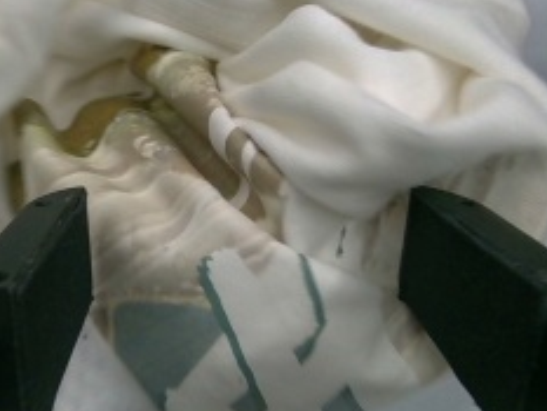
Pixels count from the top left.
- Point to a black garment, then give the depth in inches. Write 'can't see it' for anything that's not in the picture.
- can't see it
- In this picture, how far from the camera is the spot at (45, 367)? Use inches. Answer in a sentence.
- The spot at (45, 367) is at a depth of 2.9 inches.
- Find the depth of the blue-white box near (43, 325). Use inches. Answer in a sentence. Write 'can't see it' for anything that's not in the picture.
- can't see it
